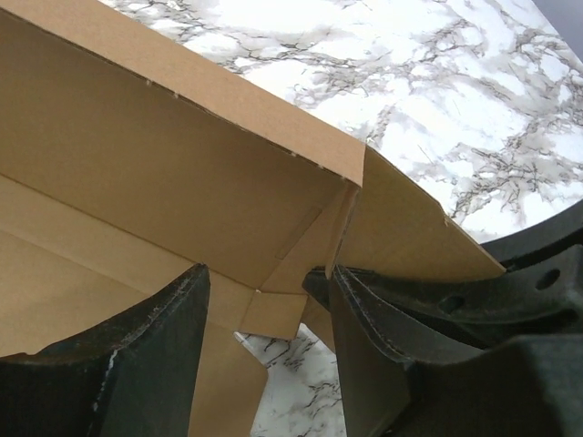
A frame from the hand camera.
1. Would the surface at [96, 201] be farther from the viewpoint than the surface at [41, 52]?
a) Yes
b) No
a)
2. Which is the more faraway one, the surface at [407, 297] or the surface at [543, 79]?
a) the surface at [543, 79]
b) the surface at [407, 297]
a)
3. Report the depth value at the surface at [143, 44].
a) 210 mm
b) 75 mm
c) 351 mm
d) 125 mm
d)
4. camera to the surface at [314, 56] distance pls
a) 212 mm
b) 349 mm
b)
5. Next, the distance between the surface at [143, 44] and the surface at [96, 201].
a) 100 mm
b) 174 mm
a)
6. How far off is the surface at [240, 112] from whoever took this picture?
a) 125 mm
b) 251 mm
a)
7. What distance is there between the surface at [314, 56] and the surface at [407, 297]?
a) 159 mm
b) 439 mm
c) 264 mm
c)
